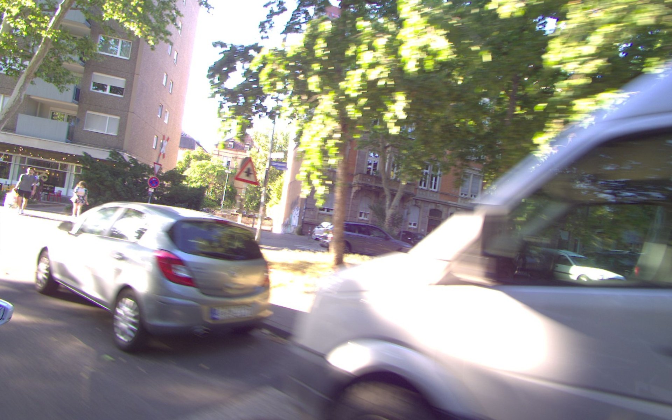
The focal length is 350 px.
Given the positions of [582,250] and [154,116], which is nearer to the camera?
[582,250]

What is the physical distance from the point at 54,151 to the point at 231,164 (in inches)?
2223

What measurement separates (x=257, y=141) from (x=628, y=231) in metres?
72.8

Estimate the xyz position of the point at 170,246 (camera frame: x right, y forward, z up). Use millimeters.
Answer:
(-1687, 3489, -264)

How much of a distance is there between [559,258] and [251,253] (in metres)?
3.43

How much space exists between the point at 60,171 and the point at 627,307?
103 feet

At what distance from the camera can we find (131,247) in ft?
12.1

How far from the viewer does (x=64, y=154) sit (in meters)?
23.9

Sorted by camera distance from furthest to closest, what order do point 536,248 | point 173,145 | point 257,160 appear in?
point 257,160, point 173,145, point 536,248

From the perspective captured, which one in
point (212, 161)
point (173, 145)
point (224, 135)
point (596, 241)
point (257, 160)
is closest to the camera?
point (596, 241)

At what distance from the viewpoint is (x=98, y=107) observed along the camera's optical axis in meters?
25.2

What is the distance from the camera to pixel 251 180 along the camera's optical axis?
9.64 meters

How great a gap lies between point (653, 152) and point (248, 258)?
3646mm

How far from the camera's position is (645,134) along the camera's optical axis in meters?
1.42

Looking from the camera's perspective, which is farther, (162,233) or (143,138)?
(143,138)

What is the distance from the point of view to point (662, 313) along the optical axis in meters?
2.47

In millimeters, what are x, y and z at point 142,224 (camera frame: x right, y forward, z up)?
(-2169, 3850, -59)

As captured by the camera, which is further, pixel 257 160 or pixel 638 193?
pixel 257 160

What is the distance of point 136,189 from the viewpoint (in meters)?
20.2

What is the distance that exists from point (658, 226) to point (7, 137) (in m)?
32.0

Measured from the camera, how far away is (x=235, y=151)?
7911cm

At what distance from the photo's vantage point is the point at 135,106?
84.5ft

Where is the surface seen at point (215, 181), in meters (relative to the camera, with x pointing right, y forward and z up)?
(-24.52, 69.32, 7.32)
